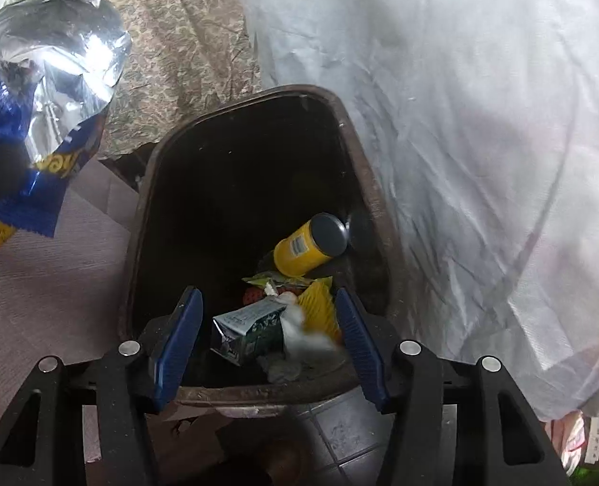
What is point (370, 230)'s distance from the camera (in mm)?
208

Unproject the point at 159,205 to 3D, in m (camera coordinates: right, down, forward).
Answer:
(-0.140, -0.037, 0.270)

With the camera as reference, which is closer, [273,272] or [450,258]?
[450,258]

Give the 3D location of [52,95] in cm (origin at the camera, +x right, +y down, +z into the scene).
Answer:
(-9.4, -5.5, 7.1)

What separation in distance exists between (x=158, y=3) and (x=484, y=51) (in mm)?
702

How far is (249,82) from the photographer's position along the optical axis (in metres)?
0.711

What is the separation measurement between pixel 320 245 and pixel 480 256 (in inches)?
10.10

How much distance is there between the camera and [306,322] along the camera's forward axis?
13.51 inches

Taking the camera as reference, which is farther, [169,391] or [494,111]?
[494,111]

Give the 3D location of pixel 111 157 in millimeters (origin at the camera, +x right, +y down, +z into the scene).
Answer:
(-530, -237, 682)

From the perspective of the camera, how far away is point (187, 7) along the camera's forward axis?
48.9 centimetres

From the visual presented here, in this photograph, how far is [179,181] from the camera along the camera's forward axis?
1.030ft

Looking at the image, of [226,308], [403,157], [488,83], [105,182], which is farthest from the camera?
[226,308]

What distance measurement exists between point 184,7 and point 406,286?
0.736 m

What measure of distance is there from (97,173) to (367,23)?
339 mm

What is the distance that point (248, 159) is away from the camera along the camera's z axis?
364 millimetres

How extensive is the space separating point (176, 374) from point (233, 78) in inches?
30.76

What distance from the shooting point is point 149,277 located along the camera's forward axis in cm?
23.2

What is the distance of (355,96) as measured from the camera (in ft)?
0.990

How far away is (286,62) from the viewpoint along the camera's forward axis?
0.382 meters

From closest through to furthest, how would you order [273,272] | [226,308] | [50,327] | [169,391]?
[169,391] < [50,327] < [226,308] < [273,272]

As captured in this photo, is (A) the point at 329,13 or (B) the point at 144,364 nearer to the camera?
(B) the point at 144,364

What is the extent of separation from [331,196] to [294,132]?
0.123 metres
